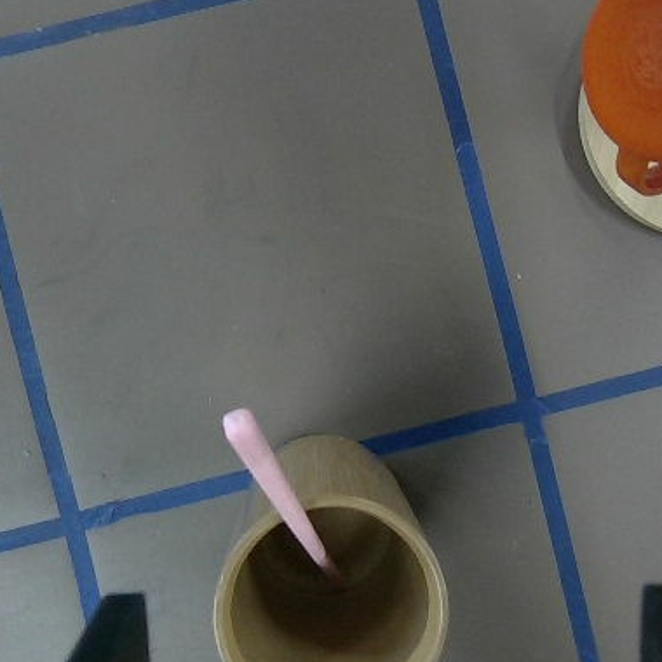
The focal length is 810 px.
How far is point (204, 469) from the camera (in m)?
0.409
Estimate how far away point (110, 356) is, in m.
0.407
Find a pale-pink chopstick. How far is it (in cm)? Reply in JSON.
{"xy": [243, 431], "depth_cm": 19.6}
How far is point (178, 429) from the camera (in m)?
0.408
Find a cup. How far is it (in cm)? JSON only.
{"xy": [328, 654], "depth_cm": 32.7}
